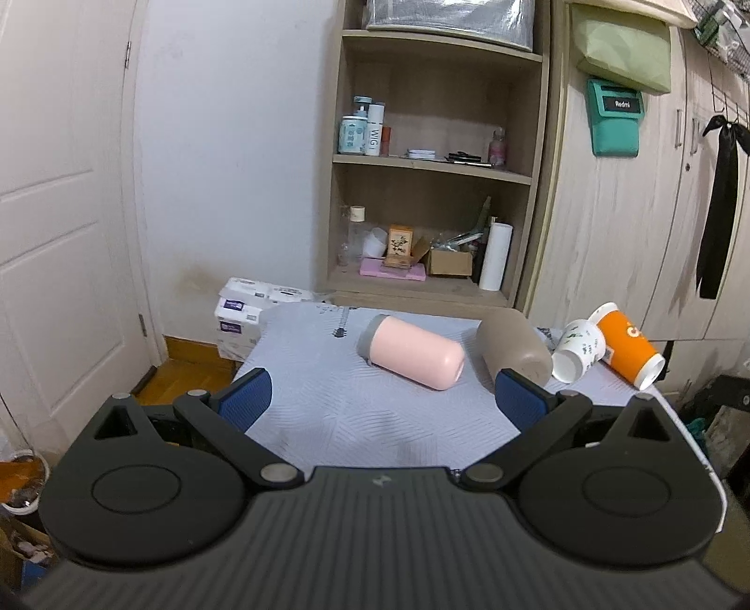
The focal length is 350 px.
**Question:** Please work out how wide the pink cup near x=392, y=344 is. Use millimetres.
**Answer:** 58

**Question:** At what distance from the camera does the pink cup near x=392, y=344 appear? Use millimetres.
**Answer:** 390

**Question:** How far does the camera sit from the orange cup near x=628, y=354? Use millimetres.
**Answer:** 399

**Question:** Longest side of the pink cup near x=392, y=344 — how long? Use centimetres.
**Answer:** 12.3

